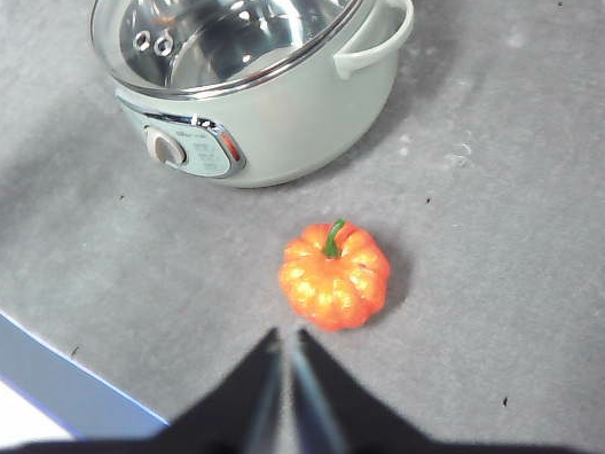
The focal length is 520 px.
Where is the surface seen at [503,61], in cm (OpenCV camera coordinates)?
(18.2, -15.0, 48.0)

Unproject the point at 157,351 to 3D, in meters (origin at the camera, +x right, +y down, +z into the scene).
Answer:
(-0.121, 0.104, 0.427)

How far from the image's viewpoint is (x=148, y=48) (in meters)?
0.49

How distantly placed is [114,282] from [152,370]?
99 mm

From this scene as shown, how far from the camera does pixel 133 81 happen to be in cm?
39.4

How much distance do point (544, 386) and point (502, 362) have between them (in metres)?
0.03

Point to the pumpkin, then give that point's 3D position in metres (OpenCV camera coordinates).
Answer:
(334, 276), at (0.022, 0.035, 0.365)

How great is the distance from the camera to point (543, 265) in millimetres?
381

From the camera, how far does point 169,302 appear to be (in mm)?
447

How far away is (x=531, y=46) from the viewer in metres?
0.48

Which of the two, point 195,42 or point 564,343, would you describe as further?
point 195,42

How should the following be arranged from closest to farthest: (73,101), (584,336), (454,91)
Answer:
(584,336), (454,91), (73,101)

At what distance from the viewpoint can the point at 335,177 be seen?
1.533ft

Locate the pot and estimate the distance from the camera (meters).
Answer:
[279,115], 0.382 meters

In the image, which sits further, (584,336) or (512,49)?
(512,49)

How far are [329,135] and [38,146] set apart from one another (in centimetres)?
36.9

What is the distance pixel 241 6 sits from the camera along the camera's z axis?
0.53 m

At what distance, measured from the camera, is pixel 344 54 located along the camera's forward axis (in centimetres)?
36.7

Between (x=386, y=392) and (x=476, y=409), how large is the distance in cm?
5.9
